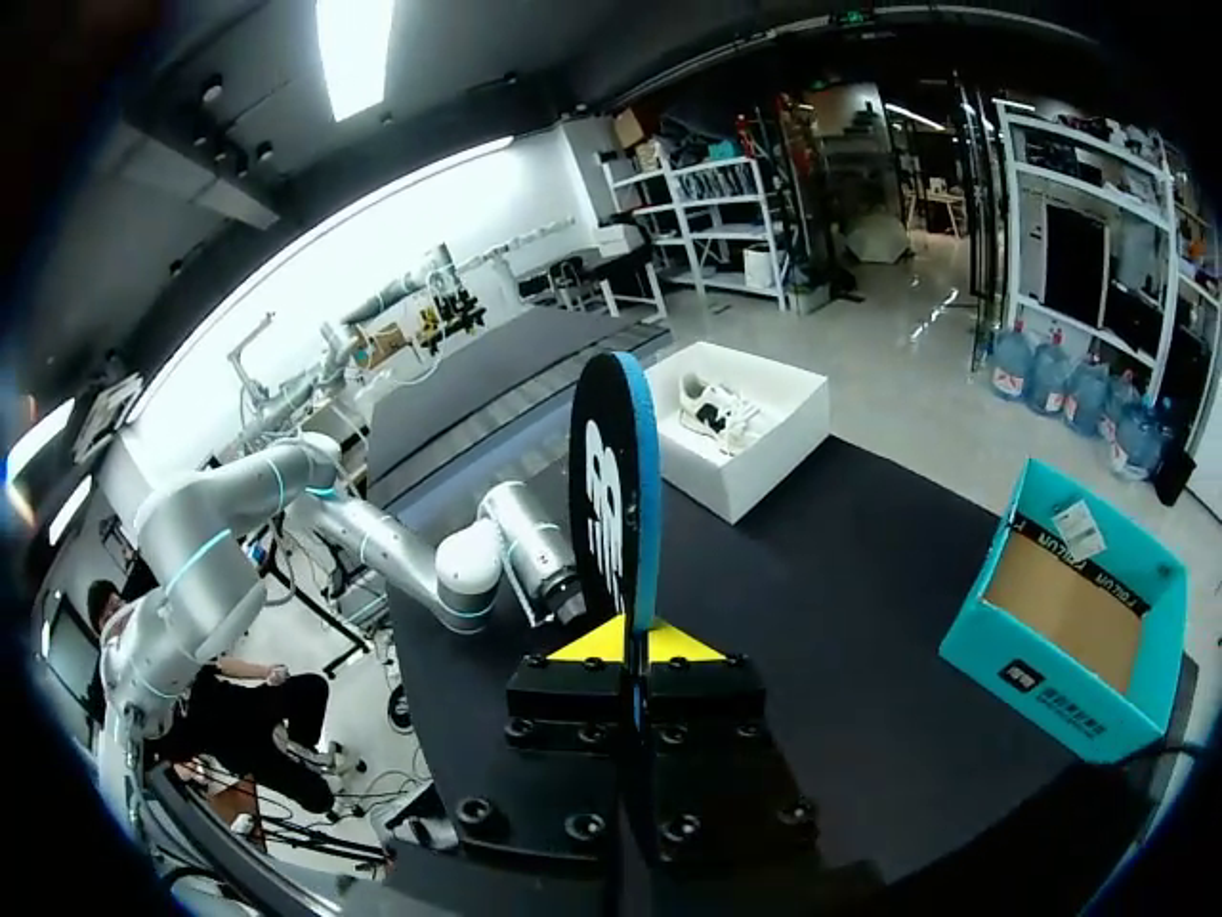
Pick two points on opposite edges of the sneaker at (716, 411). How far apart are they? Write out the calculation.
True size ~ 11.2 cm
Endpoints: (703, 434), (730, 390)
Size in pixels = sqrt((730 - 703)**2 + (434 - 390)**2) = 52 px
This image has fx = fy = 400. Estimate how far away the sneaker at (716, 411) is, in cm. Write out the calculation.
Distance from the camera = focal length * true size / size in pixels = 400 * 11.2 / 52 = 86.2 cm
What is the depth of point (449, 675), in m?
0.60
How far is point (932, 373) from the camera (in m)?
2.04
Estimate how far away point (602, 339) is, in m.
1.60
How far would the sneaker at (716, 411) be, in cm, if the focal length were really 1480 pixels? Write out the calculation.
Distance from the camera = focal length * true size / size in pixels = 1480 * 11.2 / 52 = 318.8 cm
